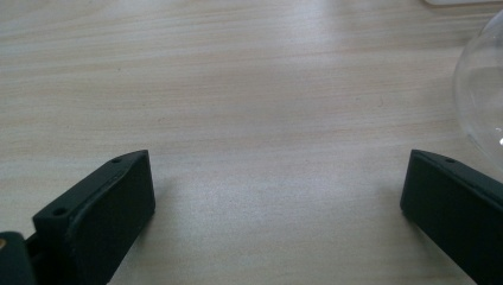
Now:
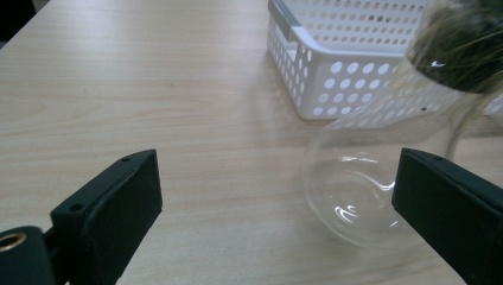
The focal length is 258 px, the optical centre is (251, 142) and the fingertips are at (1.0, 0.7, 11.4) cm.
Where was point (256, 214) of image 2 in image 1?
[371, 155]
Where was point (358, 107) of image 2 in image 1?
out of view
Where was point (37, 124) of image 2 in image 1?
[40, 24]
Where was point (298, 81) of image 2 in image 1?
out of view
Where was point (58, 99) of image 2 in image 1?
out of view
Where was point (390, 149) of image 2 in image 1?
out of view
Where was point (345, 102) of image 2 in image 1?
out of view
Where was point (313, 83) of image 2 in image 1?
out of view
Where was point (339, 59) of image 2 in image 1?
out of view
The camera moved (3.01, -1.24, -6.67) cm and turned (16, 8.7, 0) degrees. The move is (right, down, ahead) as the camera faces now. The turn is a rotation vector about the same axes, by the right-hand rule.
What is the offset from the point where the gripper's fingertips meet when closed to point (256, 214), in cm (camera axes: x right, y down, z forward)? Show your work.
Same point in image 1: (371, 155)
Lens distortion: small
With the camera's turn undone = (371, 155) rotated by (-16, -8.7, 0) degrees = (331, 227)
Parallax in x = 331 − 256 = 75 px
Pixels from centre = 331 − 251 = 80 px
Depth = (focal length × move right − pixels from centre × move ahead) / parallax = (258 × 3.01 − 80 × (-6.67)) / 75 = (776.58 − (-533.6)) / 75 = 1310.18 / 75 = 17.5 cm
Right of the camera = (x − centre x) × depth / focal length = (256 − 251) × 17.5 / 258 = 0.3 cm
Down from the camera = (y − centre y) × depth / focal length = (214 − 142) × 17.5 / 258 = 4.9 cm
From the fingertips = (right, down, depth) − fingertips = (0.3, 4.9, 17.5) − (1.0, 0.7, 11.4) = (-0.7, 4.2, 6.1) cm
Between the fingers? no
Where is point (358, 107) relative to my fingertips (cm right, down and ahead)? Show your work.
Same point in image 1: out of view, so can't triangulate
Estimated depth ≈ 24.0 cm
Right of the camera = (x − centre x) × depth / focal length = (358 − 251) × 24.0 / 258 = 10.0 cm
Down from the camera = (y − centre y) × depth / focal length = (107 − 142) × 24.0 / 258 = -3.3 cm
From the fingertips = (right, down, depth) − fingertips = (10.0, -3.3, 24.0) − (1.0, 0.7, 11.4) = (9.0, -4.0, 12.6) cm
Between the fingers? no
